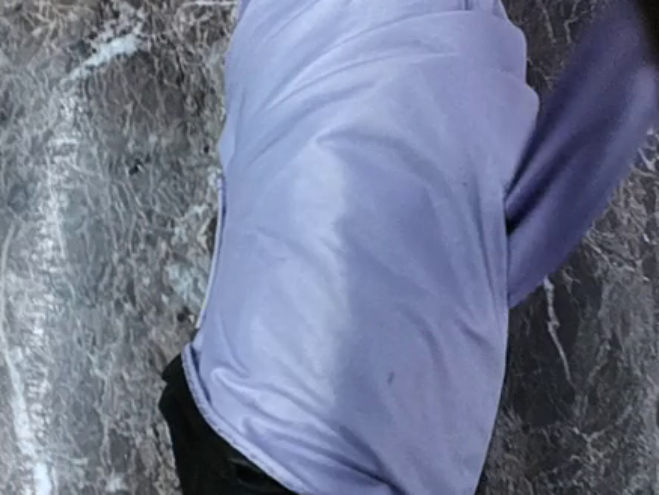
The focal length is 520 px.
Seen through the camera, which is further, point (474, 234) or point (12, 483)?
point (12, 483)

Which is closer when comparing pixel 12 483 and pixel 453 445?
pixel 453 445

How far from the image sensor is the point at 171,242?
0.14 m

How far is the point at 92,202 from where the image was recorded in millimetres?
141

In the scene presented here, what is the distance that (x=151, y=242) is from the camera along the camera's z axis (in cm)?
14.3

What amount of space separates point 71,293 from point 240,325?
0.255 ft

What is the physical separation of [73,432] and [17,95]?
108 mm

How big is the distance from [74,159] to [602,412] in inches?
7.72

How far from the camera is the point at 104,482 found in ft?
0.41

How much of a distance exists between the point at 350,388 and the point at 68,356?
0.304ft

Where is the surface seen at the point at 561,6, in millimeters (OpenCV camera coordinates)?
(108, -110, 205)

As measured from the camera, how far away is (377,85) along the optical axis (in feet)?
0.28

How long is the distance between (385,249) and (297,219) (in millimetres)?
15

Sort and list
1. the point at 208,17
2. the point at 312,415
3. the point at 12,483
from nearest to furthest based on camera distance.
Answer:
the point at 312,415, the point at 12,483, the point at 208,17

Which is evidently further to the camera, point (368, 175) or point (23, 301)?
point (23, 301)

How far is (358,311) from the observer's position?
80 millimetres

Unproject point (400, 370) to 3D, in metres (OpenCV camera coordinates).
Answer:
(0.011, 0.020, 0.080)

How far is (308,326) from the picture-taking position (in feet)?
0.26

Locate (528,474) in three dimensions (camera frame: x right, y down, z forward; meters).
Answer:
(0.065, 0.074, 0.150)

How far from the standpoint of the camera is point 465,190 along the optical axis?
0.08m

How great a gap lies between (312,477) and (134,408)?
0.08m

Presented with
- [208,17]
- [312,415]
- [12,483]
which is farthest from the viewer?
[208,17]

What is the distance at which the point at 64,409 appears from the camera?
0.13 m
